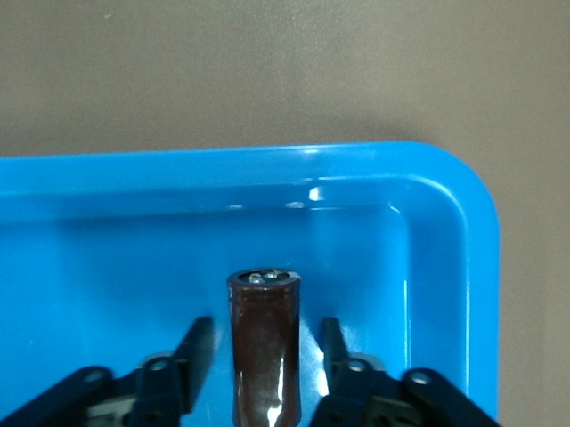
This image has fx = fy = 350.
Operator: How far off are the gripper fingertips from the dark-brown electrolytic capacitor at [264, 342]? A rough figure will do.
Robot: About 40 millimeters
